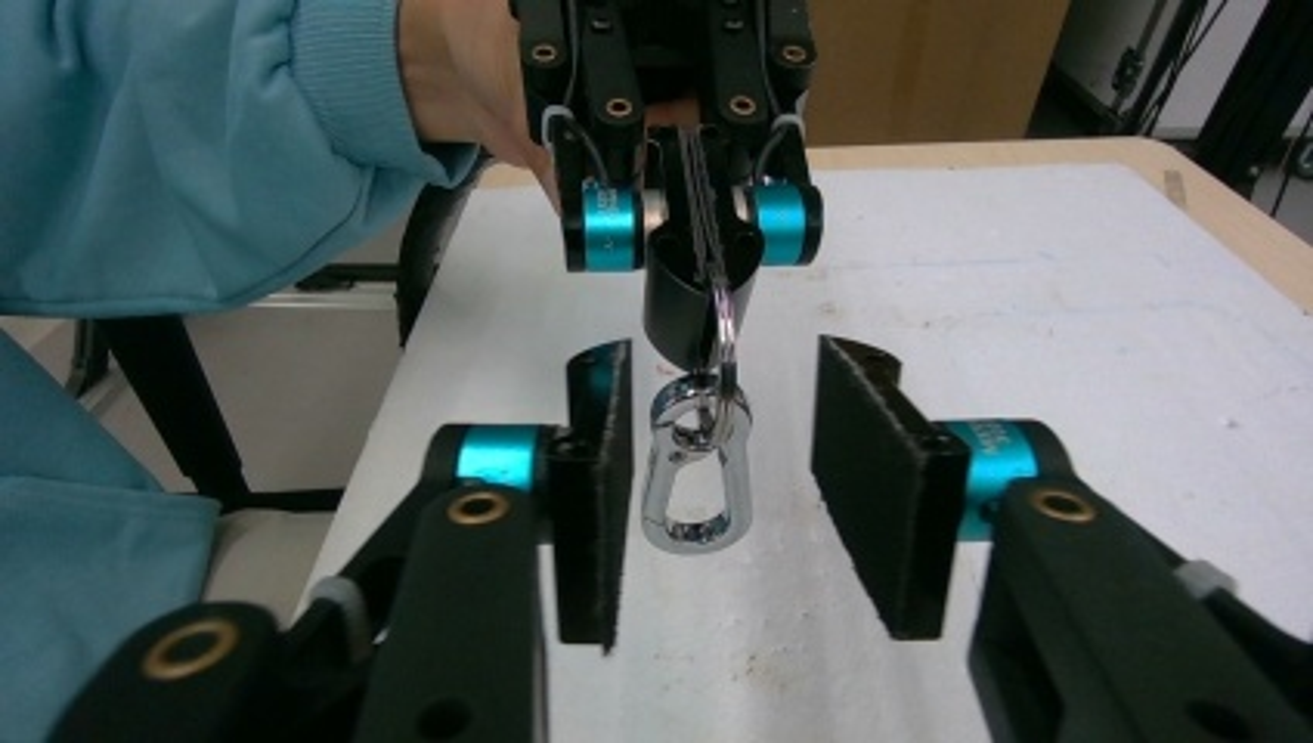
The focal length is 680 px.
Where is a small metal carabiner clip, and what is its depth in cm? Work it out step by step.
Position in the image: (682, 444)
Edge pixels: (648, 464), (747, 464)
Apparent size = 747 − 648 = 99 px
True size ≈ 1.8 cm
Depth = focal length × true size ÷ apparent size = 680 × 1.8 ÷ 99 = 12.4 cm
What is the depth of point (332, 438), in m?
1.221
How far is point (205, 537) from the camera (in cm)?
43.1
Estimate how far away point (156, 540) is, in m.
0.396
